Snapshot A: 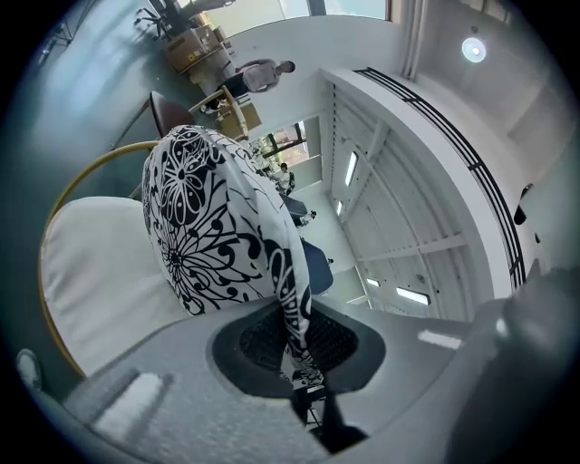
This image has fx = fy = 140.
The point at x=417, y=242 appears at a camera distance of 6 ft.
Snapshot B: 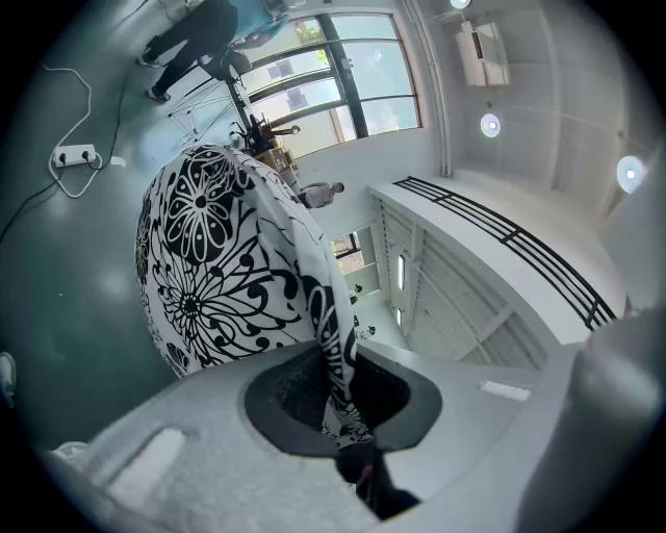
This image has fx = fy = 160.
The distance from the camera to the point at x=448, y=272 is 8 ft.
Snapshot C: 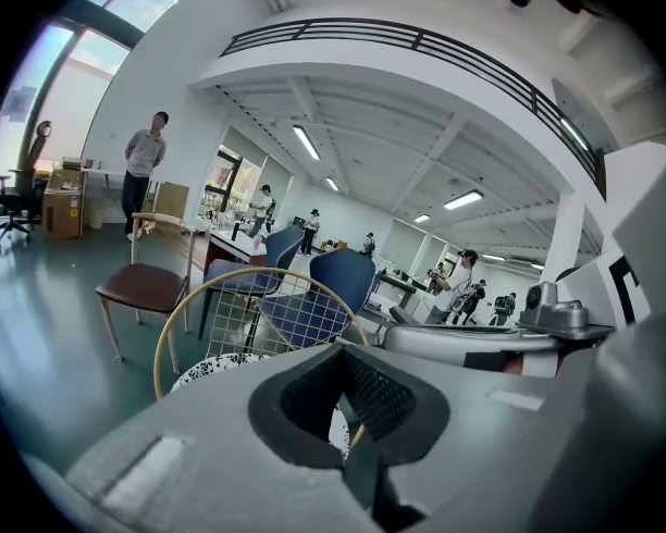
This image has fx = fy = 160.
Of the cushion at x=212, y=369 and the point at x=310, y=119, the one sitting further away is the point at x=310, y=119.
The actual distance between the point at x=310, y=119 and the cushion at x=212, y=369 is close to 10 ft.
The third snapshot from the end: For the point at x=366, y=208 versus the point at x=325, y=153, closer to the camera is the point at x=366, y=208.
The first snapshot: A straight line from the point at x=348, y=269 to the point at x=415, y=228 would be 12 ft long.
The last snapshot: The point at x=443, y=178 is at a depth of 8 ft.
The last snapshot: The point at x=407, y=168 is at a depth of 9 ft.
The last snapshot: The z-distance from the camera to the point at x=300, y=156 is 14 ft.
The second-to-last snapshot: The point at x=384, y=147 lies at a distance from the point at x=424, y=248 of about 9 ft.
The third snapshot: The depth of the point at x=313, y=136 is 9 ft.
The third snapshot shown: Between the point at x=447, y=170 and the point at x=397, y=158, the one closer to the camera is the point at x=447, y=170.
